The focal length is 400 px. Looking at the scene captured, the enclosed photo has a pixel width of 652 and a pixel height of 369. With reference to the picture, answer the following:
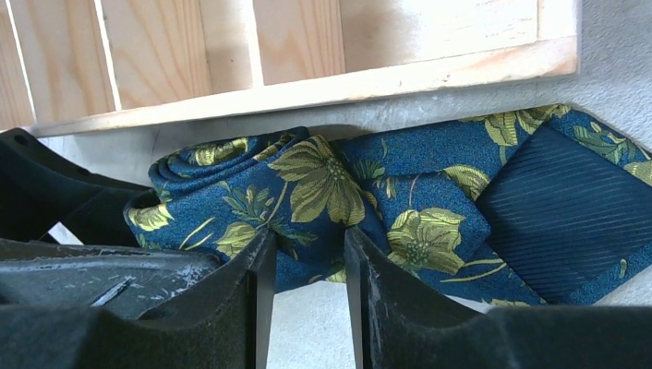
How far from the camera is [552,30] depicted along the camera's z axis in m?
0.082

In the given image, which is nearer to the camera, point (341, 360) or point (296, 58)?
point (296, 58)

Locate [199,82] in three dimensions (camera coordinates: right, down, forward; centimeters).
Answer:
(-6.2, -5.0, 19.4)

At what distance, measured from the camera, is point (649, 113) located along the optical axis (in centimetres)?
11.6

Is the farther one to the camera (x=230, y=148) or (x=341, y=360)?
(x=341, y=360)

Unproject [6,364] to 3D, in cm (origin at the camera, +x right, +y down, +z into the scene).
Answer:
(-2.5, 1.4, 3.0)

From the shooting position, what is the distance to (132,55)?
0.165 meters

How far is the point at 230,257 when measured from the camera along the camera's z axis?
0.149 metres

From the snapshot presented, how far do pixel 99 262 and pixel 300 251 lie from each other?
0.071 metres

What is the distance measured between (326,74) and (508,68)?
76 mm

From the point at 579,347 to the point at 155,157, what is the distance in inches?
9.59

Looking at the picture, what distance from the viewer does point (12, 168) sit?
7.48 inches

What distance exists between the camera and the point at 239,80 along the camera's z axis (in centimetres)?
19.2

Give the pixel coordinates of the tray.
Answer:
(332,82)

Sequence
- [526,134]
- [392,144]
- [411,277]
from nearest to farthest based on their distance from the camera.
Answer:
[411,277] → [526,134] → [392,144]

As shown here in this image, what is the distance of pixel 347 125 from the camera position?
16.7 cm

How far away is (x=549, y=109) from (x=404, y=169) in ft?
0.167

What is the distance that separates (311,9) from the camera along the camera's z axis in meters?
0.143
